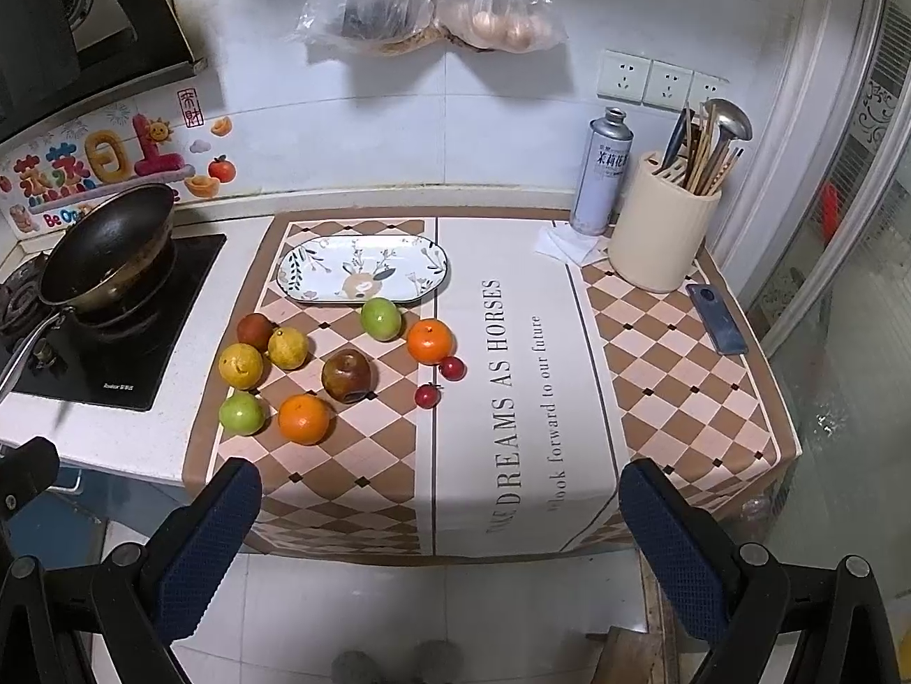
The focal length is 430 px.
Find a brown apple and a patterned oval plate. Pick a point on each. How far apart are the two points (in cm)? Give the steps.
Brown apple: at (347, 372), depth ~ 52.6 cm
Patterned oval plate: at (339, 268), depth ~ 71.0 cm
Offset across the image ~ 16.8 cm
Depth offset = 71.0 - 52.6 = 18.4 cm
Distance = sqrt(offset across the image**2 + depth offset**2) = sqrt(16.8**2 + 18.4**2) = 24.9 cm
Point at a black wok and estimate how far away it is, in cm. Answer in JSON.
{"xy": [111, 246], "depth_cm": 67.0}
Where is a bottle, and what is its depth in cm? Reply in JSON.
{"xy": [611, 138], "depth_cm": 62.5}
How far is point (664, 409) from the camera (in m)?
0.547
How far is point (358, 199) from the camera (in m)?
0.817
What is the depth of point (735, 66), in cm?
54.3
